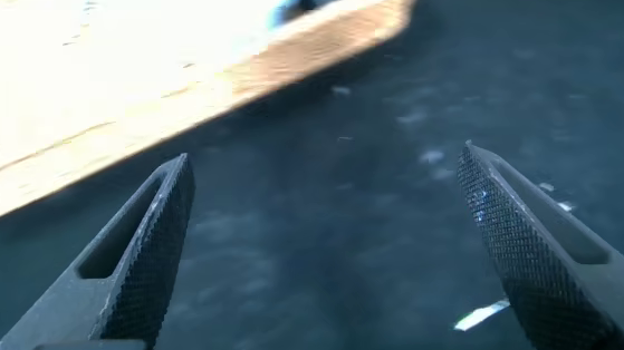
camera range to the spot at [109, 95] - 29 cm.
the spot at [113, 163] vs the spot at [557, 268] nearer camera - The spot at [557, 268].
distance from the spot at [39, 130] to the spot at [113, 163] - 7 cm.
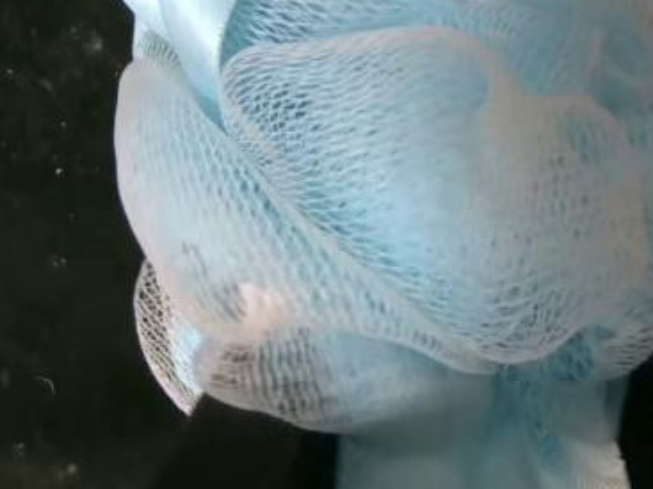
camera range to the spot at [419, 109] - 7 cm.
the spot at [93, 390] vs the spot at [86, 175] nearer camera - The spot at [86, 175].
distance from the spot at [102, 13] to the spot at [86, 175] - 4 cm.
